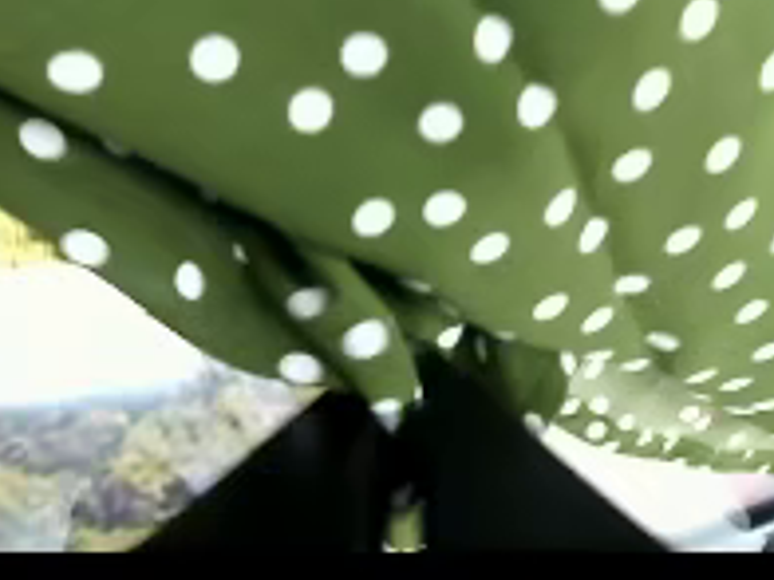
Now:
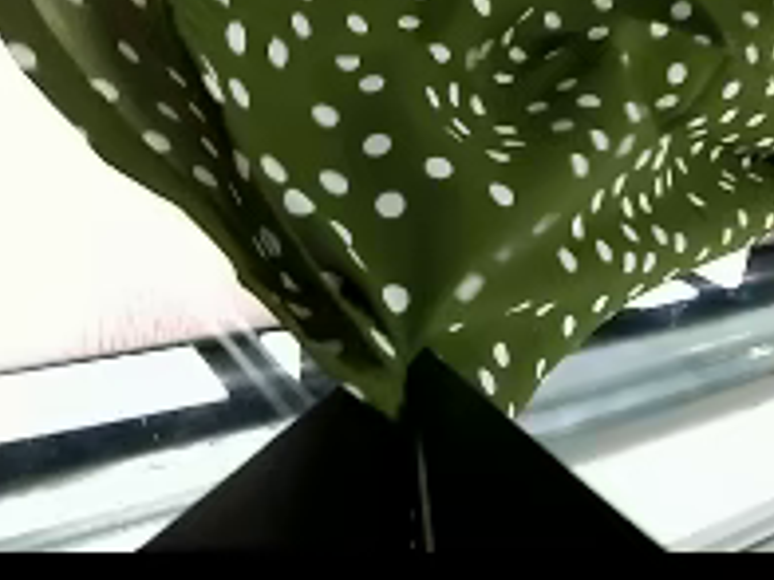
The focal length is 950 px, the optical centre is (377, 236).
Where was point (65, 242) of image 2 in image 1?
out of view
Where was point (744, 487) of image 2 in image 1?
out of view
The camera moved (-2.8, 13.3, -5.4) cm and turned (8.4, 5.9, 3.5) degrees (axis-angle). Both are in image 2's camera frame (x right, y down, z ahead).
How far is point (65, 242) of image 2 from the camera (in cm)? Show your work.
In image 1: out of view, so can't triangulate
Depth ≈ 20.9 cm
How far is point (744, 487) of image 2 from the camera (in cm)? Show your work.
In image 1: out of view, so can't triangulate
Depth ≈ 41.9 cm
